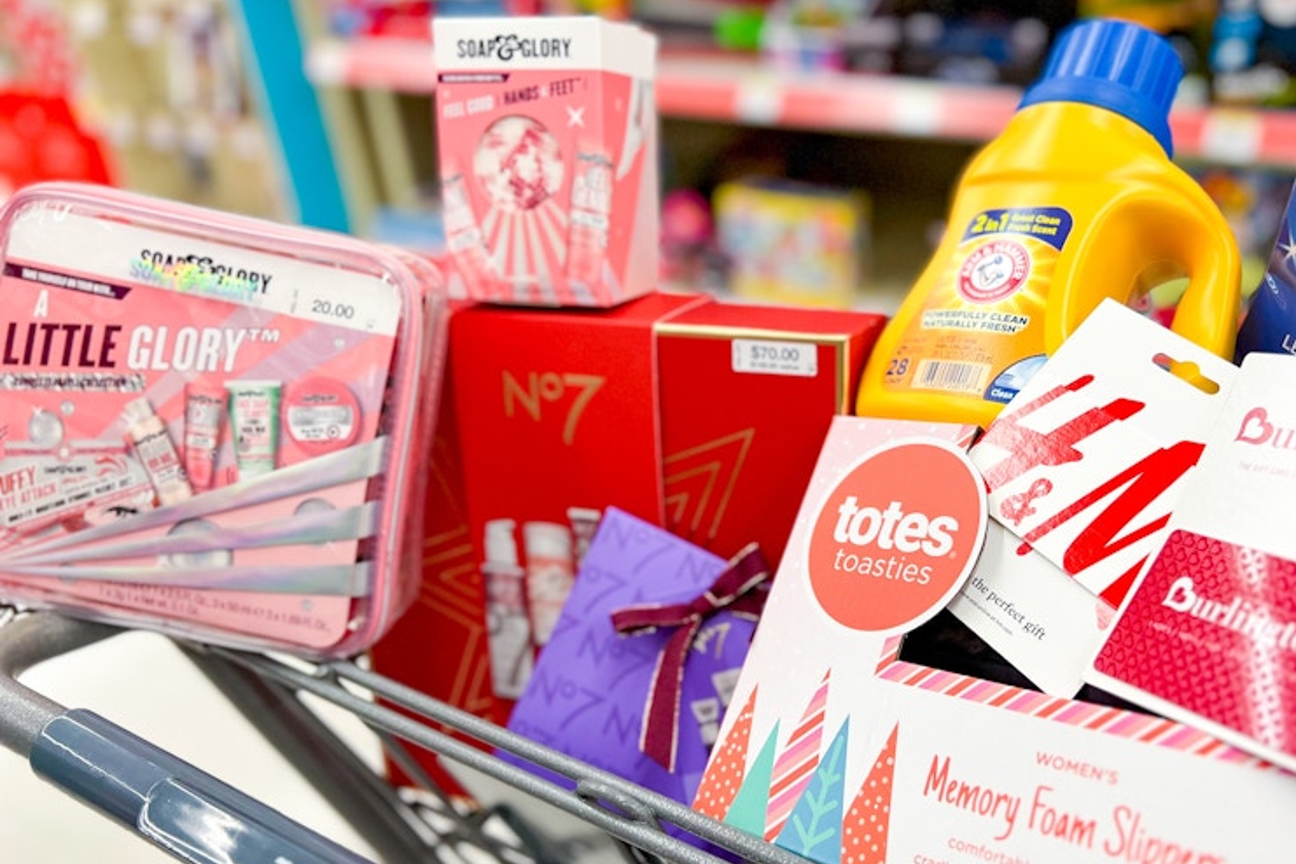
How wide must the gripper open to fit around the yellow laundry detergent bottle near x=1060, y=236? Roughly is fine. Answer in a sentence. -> The estimated width of the yellow laundry detergent bottle near x=1060, y=236 is 14 centimeters.
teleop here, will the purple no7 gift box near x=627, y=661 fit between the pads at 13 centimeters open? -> Yes
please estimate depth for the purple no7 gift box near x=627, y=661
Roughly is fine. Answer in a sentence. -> In this image, the depth of the purple no7 gift box near x=627, y=661 is roughly 62 centimeters.
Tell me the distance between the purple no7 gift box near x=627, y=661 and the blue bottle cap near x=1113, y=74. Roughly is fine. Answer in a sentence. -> The direct distance between the purple no7 gift box near x=627, y=661 and the blue bottle cap near x=1113, y=74 works out to 35 centimeters.
